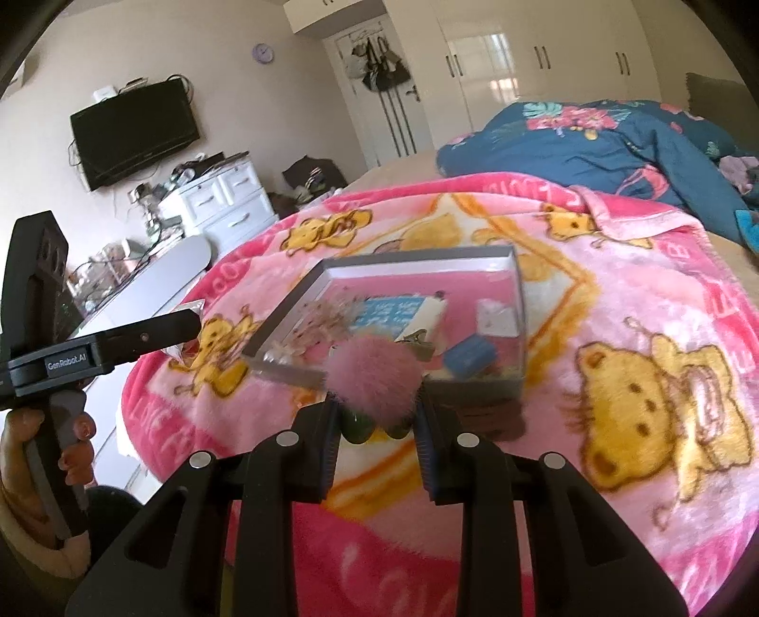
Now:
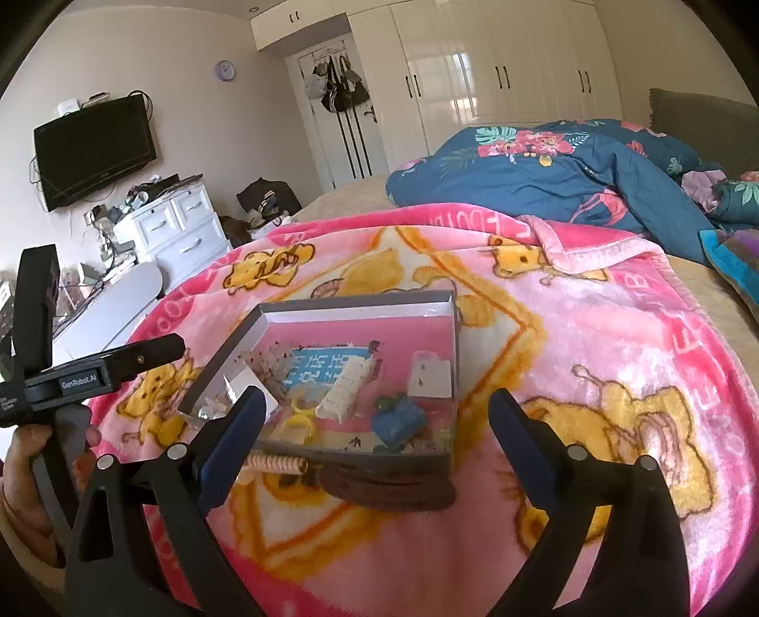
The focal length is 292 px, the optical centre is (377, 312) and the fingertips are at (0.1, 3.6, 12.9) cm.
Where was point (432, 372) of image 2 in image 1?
[498, 316]
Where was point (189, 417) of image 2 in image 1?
[252, 361]
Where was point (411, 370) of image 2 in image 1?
[478, 315]
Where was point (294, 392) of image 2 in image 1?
[361, 336]
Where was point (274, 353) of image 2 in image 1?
[343, 299]
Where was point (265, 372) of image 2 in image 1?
[333, 317]
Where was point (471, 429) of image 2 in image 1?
[536, 369]
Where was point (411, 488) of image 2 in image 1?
[483, 418]
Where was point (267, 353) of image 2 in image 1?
[334, 301]
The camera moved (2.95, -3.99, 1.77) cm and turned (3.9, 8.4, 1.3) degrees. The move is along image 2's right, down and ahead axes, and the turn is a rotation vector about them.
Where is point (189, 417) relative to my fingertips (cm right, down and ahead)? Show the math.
Same point in image 1: (252, 361)
Lens distortion: too large to triangulate
Depth ~ 26.3 cm
Right of the camera ~ -21.2 cm
Down from the camera ~ 11.9 cm
From the fingertips = (right, down, depth) - fingertips = (-21.2, 11.9, 26.3) - (0.1, 3.6, 12.9) = (-21.3, 8.3, 13.4) cm
Would the fingertips close on that exact spot? no
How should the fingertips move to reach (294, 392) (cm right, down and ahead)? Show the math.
Same point in image 1: (361, 336)
Lens distortion: too large to triangulate
Depth ~ 29.7 cm
Right of the camera ~ -8.9 cm
Down from the camera ~ 8.7 cm
From the fingertips = (right, down, depth) - fingertips = (-8.9, 8.7, 29.7) - (0.1, 3.6, 12.9) = (-9.0, 5.1, 16.8) cm
Would the fingertips close on that exact spot? no
